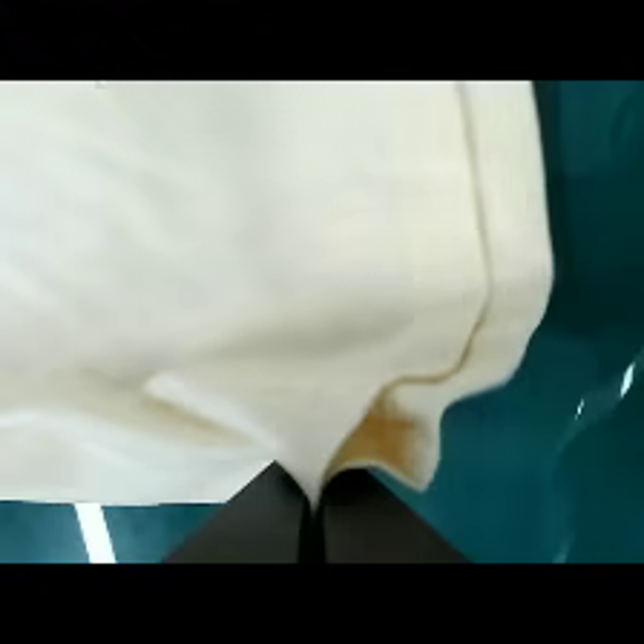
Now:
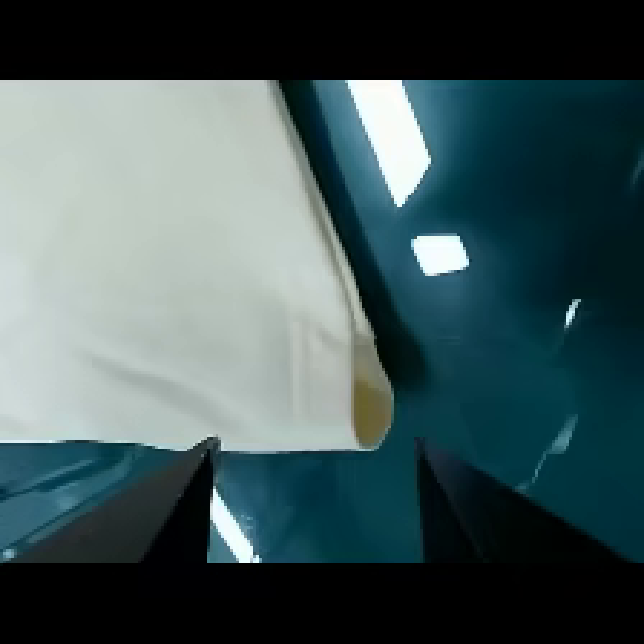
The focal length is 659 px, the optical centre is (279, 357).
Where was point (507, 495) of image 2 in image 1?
on the gripper
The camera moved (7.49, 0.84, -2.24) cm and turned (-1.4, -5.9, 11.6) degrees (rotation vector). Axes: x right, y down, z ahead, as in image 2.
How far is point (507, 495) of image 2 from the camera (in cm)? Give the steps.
In image 1: it moves with the camera, so can't triangulate
Depth by eye: about 12.7 cm
